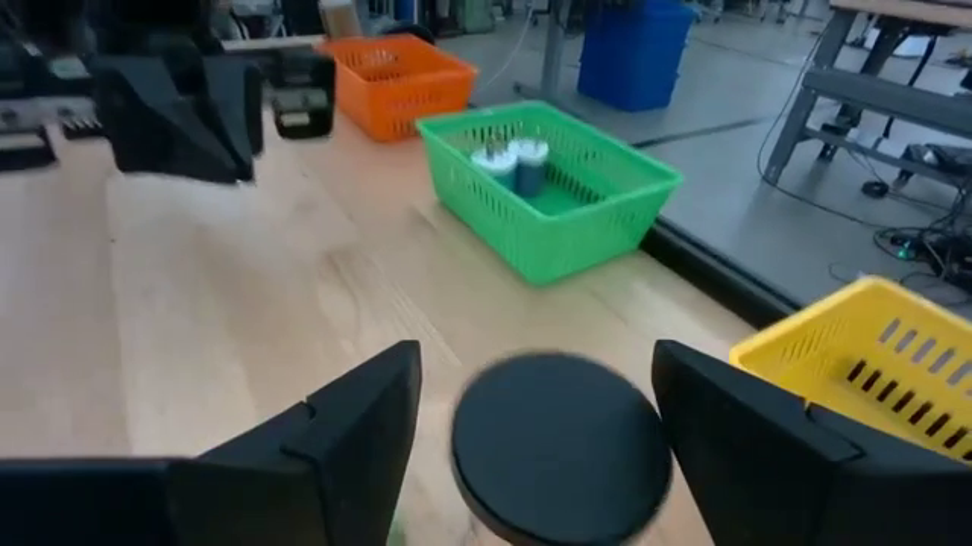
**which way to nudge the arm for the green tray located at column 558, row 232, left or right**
right

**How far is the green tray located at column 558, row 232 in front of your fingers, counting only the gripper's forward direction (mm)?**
The green tray located at column 558, row 232: 167mm.

